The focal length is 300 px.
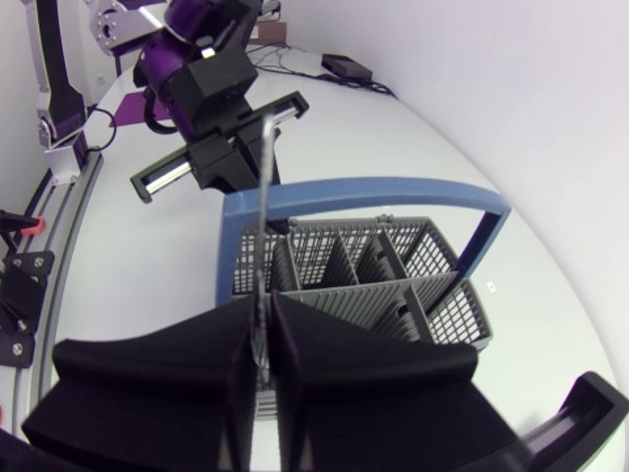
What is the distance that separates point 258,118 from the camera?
0.220 m

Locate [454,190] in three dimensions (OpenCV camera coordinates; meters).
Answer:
(0.088, -0.027, 0.171)

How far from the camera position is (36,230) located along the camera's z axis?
0.274 m

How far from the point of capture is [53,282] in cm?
25.1

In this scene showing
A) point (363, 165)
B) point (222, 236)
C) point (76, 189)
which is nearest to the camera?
point (222, 236)

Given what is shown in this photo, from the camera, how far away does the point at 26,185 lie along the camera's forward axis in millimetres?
1160

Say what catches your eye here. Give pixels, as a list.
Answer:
- thin metal utensil (264, 224)

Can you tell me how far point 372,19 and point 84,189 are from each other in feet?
3.821

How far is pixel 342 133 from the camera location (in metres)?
0.684

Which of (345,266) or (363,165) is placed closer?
(345,266)

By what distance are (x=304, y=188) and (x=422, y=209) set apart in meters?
0.425

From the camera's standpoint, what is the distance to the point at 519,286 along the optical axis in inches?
16.92

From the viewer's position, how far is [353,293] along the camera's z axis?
23.1 cm

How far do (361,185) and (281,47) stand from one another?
61.14 inches

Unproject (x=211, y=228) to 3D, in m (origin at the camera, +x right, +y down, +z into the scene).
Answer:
(-0.144, -0.010, 0.402)

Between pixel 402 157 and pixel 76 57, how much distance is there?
114.90 inches

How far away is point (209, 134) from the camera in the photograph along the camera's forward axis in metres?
0.199
